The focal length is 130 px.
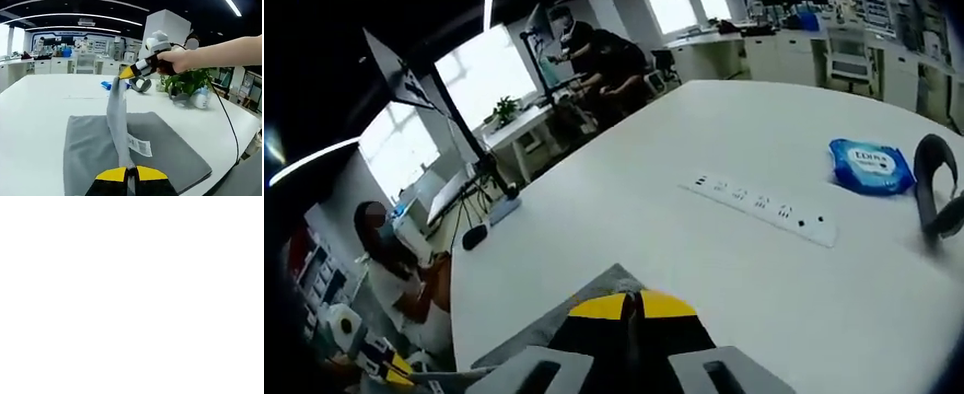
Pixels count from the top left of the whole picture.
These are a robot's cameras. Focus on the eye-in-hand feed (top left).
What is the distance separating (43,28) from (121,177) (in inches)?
282.74

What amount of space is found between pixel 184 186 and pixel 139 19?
5503mm

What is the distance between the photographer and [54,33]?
4784mm

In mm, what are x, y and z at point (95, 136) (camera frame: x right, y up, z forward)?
(-102, -108, 333)

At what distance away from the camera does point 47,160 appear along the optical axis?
211 mm

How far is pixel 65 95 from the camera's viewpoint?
576 millimetres

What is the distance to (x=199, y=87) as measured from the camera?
729mm

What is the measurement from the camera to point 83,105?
51.1 centimetres

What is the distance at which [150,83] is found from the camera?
2.648ft

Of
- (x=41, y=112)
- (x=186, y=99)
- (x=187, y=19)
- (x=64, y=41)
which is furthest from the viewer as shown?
(x=64, y=41)

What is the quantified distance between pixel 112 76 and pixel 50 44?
5.686 metres

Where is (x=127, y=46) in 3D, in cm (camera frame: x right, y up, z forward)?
(-17.8, 257.7, 593.7)

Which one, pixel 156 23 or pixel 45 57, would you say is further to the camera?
pixel 156 23

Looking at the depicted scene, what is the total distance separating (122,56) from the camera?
3.812m

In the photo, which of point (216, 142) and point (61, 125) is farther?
point (216, 142)

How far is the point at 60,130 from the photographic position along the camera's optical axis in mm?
323

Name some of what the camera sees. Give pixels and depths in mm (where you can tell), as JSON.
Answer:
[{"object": "white round table", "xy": [21, 137]}, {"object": "green potted plant", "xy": [185, 81], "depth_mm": 758}, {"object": "grey cloth towel", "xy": [146, 143], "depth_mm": 346}]

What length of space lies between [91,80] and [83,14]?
503.3cm
